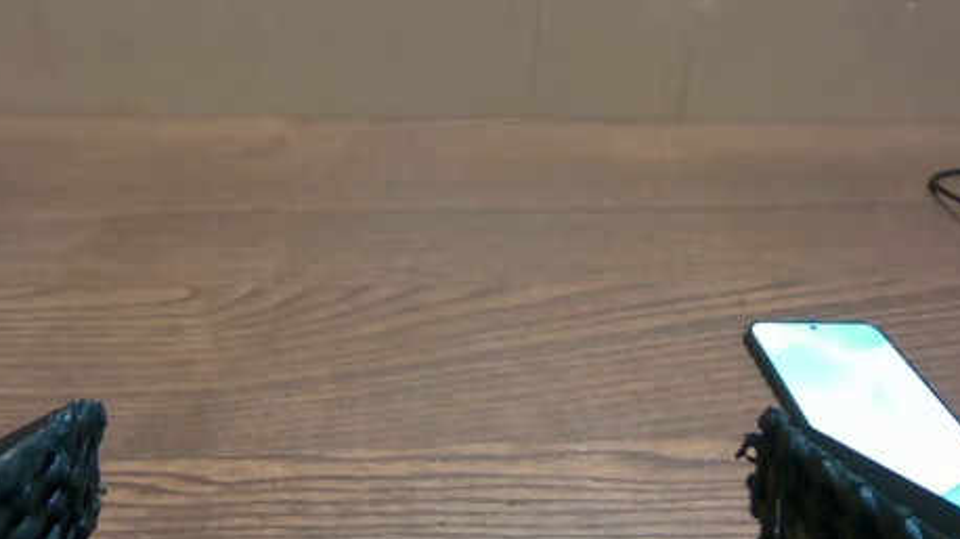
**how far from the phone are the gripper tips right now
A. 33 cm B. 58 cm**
A.

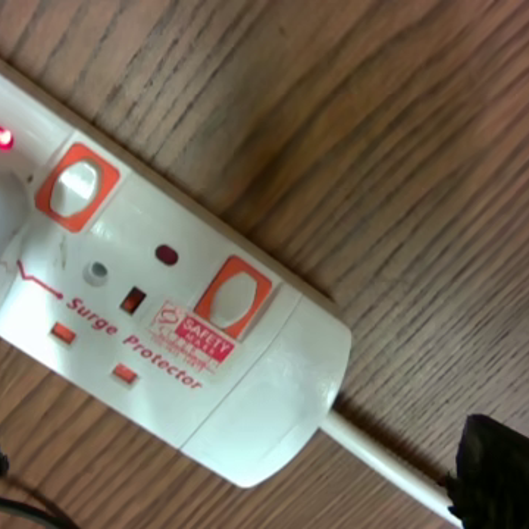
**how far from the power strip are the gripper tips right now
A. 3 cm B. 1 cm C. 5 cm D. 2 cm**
C.

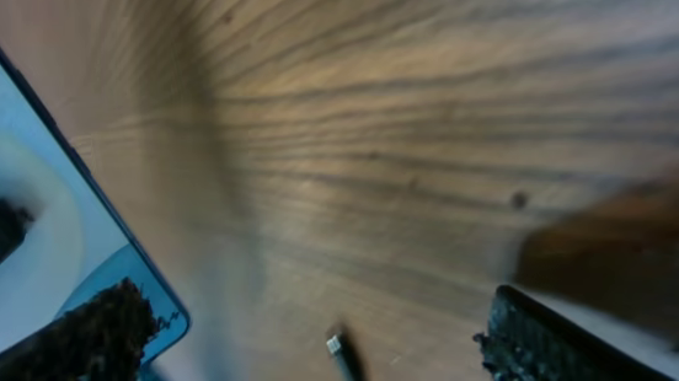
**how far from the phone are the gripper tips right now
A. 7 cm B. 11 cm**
B.

